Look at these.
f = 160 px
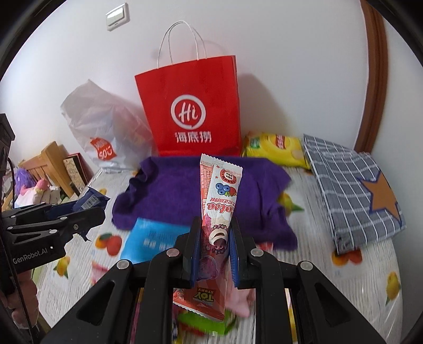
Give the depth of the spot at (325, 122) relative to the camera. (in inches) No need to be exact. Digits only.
16
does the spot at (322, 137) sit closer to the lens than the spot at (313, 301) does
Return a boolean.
False
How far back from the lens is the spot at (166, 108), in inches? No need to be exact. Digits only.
14
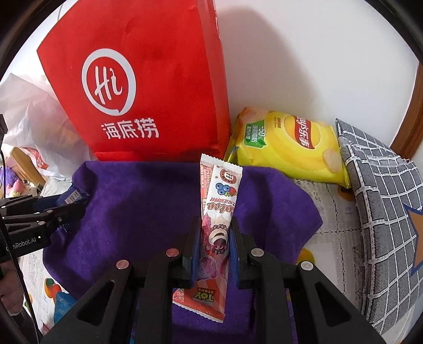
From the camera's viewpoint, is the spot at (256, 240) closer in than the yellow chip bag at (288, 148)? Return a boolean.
True
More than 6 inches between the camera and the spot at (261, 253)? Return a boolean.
False
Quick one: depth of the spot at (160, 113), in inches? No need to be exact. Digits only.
6
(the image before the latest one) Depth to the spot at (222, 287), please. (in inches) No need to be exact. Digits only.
4
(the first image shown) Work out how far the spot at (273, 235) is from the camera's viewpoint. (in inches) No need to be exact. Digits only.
10
